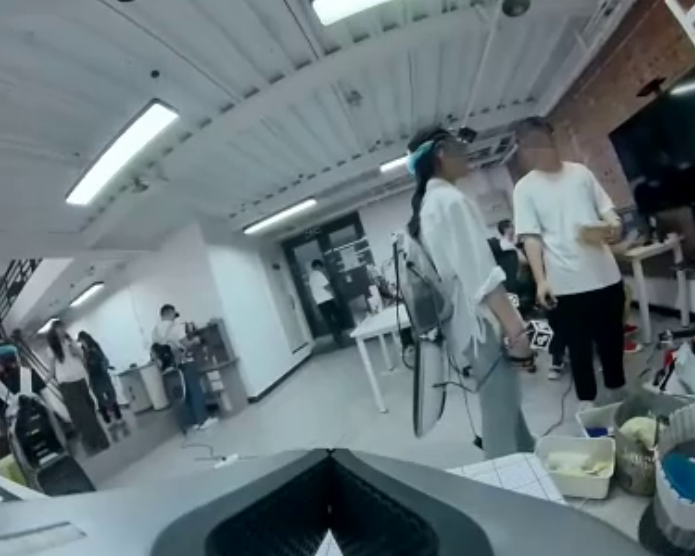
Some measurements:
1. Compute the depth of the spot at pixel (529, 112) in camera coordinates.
The depth is 3.51 meters.
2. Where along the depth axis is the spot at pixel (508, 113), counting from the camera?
I'd estimate 3.58 meters.
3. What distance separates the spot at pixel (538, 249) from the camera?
The depth is 1.32 meters.
